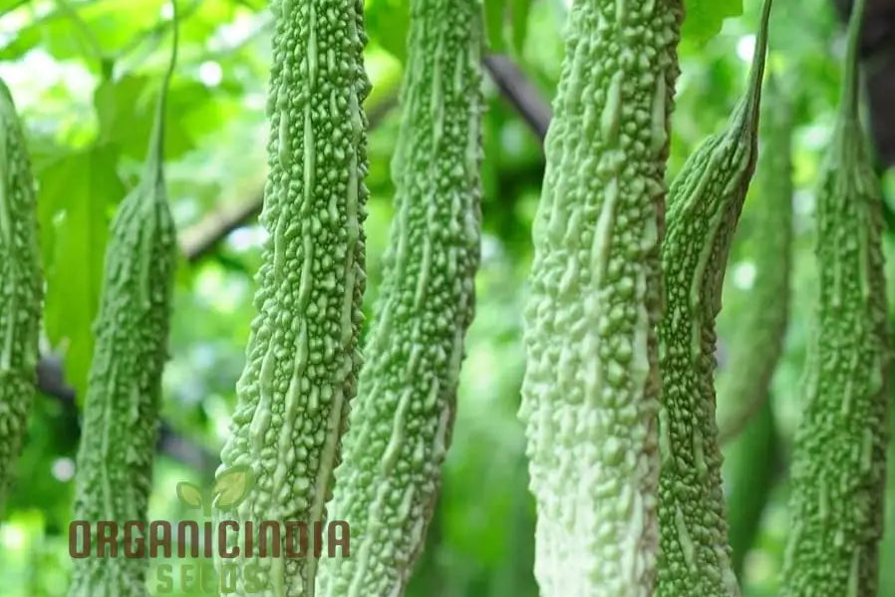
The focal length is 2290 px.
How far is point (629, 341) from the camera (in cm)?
73.8
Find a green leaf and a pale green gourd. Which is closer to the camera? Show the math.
Green leaf: at (76, 248), depth ≈ 113.1 cm
Pale green gourd: at (411, 314), depth ≈ 86.1 cm
Compare the depths: 86.1 < 113.1
Answer: pale green gourd
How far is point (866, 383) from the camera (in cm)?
95.1
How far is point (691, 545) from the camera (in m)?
0.80
